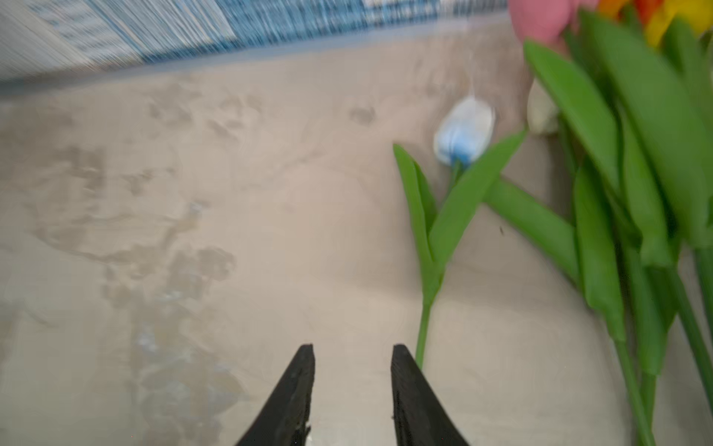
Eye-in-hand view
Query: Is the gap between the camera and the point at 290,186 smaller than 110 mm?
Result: No
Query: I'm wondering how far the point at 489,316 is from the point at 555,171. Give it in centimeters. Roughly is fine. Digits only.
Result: 10
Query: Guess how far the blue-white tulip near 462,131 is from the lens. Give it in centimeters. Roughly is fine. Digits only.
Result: 16
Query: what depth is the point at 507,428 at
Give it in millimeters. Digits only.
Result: 141
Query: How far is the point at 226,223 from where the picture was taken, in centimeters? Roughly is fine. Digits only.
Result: 21
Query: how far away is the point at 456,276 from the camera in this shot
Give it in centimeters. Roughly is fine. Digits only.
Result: 16
